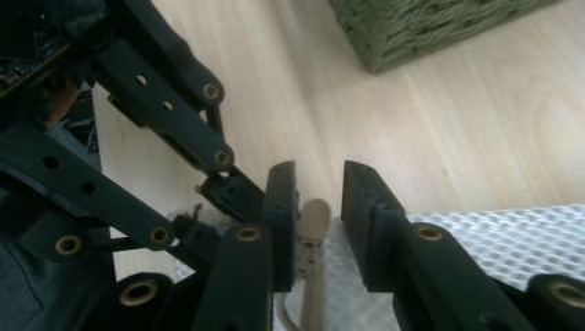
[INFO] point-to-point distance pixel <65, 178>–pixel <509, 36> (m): 0.23
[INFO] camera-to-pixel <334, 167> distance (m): 0.17
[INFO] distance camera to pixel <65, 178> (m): 0.08
